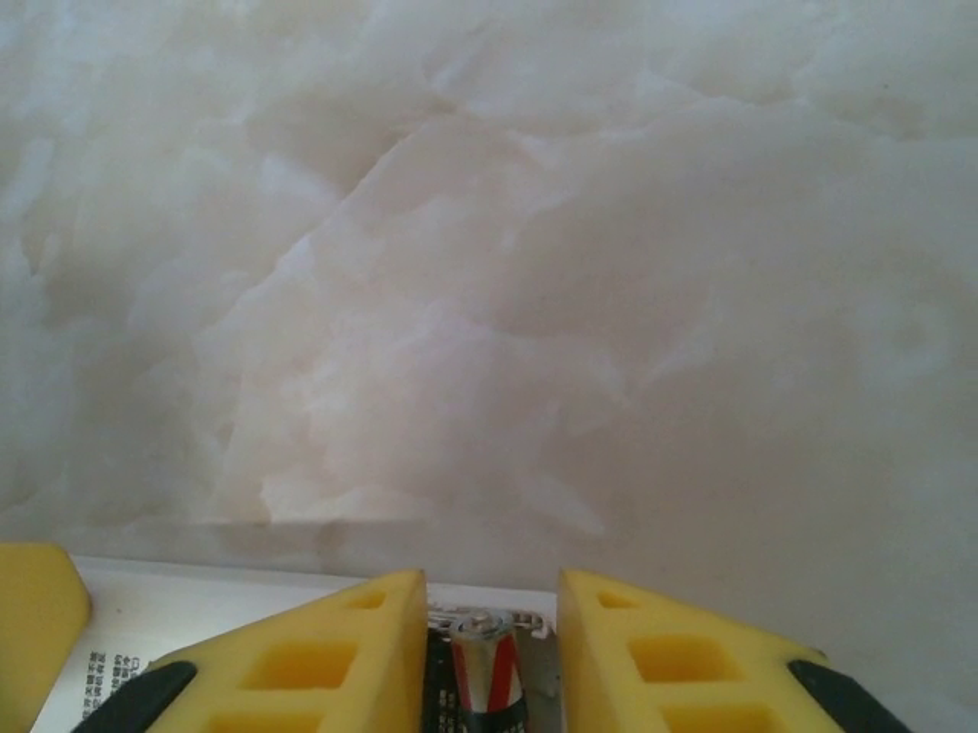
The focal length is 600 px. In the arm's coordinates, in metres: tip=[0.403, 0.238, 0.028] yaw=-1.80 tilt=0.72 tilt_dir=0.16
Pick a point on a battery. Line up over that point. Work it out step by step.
Battery: at (483, 637)
Spot straight below the gripper: (508, 592)
Gap right in the image ≈ -0.001 m
Gap up in the image ≈ -0.005 m
Image right, in the arm's axes = (cos(yaw), sin(yaw)) = (cos(-1.80), sin(-1.80)) = (-0.227, -0.974)
Image up, in the arm's axes = (-sin(yaw), cos(yaw)) = (0.974, -0.227)
Move = gap right × image right + gap up × image up = -0.001 × (-0.227, -0.974) + (-0.005) × (0.974, -0.227) = (-0.005, 0.002) m
Goal = tip + move = (0.403, 0.238) + (-0.005, 0.002) = (0.398, 0.240) m
Distance to move = √((-0.005)² + 0.002²) = 0.005 m
Lined up before moving (within 0.02 m)? 0.005 < 0.02, so yes
